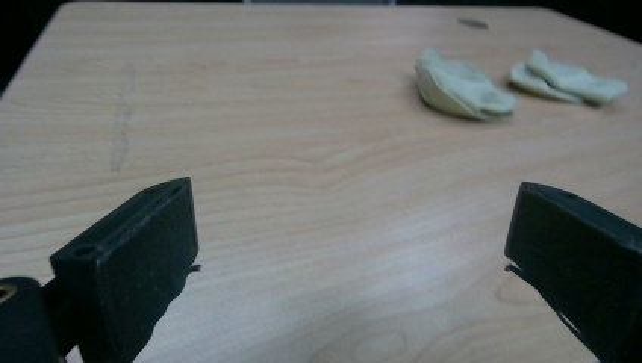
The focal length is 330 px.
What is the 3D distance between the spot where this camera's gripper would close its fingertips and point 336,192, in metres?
0.09

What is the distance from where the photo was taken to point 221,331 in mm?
133

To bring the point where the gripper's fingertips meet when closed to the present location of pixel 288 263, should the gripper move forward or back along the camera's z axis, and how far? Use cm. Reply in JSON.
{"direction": "forward", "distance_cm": 4.7}

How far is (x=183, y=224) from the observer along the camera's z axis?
0.08 meters

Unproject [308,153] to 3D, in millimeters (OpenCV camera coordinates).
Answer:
(-9, -19, 226)

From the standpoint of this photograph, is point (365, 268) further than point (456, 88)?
No

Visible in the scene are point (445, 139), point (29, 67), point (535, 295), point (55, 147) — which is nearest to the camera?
point (535, 295)

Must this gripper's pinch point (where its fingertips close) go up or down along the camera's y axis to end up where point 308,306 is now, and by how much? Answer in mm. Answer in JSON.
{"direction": "down", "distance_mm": 48}

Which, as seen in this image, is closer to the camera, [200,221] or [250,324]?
[250,324]

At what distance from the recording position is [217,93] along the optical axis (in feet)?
0.90

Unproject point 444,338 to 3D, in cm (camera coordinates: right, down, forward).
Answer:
(5.3, 6.7, 14.1)

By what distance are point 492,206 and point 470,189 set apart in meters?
0.02

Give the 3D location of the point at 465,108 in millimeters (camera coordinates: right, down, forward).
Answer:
(119, -61, 270)

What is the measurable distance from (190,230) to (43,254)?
0.12 metres

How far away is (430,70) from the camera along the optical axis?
11.45 inches

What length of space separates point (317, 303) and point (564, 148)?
243mm

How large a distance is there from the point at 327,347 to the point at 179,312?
6.4 cm

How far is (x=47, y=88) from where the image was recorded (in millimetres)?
255

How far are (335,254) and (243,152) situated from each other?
0.321ft

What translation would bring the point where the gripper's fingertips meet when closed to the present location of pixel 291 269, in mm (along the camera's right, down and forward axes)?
(-24, 35, 45)

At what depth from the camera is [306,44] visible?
377 millimetres

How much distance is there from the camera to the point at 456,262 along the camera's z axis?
0.17m

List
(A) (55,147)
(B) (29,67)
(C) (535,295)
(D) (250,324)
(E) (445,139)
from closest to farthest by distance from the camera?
(D) (250,324)
(C) (535,295)
(A) (55,147)
(E) (445,139)
(B) (29,67)

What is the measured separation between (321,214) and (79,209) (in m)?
0.13

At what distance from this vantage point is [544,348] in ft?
0.46

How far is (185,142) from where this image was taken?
0.22 metres

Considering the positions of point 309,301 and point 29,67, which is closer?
point 309,301
